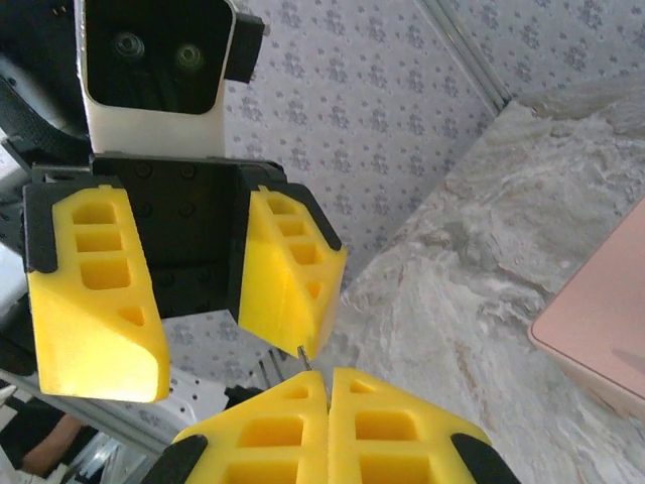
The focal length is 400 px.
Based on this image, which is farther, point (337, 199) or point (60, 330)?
point (337, 199)

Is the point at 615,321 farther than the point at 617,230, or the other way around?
the point at 617,230

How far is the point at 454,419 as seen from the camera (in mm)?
68

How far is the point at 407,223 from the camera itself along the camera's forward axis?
2.564 ft

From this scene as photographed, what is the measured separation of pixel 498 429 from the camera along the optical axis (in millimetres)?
379

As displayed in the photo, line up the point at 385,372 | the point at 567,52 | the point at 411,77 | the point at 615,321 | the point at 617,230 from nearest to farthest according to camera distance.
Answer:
1. the point at 615,321
2. the point at 617,230
3. the point at 385,372
4. the point at 567,52
5. the point at 411,77

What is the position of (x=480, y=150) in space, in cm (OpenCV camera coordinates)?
(30.4, -17.7, 76.5)

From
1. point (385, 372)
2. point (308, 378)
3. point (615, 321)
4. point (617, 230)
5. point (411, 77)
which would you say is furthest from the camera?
point (411, 77)

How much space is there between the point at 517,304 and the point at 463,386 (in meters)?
0.117

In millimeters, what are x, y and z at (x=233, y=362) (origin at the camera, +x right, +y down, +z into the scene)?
(-181, 240, 780)

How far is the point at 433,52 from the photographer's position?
2.576ft

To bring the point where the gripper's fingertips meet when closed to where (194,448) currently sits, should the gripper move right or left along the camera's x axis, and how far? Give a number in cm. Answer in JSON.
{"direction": "left", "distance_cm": 2.1}

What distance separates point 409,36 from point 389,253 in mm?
427

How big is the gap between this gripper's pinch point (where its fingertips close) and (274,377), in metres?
0.693

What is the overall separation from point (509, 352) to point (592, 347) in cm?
15.1

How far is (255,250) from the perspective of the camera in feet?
0.447

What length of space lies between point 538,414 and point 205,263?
35.4cm

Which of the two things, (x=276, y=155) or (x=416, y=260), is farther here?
(x=276, y=155)

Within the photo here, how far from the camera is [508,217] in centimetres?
57.5

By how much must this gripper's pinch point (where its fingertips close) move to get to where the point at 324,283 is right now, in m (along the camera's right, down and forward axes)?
(-0.001, -0.023, 0.027)

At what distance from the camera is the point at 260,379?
75.3 cm

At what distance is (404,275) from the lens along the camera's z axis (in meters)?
0.666

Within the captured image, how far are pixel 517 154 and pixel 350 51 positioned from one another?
359mm

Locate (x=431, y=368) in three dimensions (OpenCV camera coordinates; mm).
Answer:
(134, 159, 490)

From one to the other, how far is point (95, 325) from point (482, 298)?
0.492 meters

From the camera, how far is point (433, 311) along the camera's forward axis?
556 millimetres

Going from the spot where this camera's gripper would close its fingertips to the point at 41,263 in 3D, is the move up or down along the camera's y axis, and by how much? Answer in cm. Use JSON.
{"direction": "up", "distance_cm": 3.0}
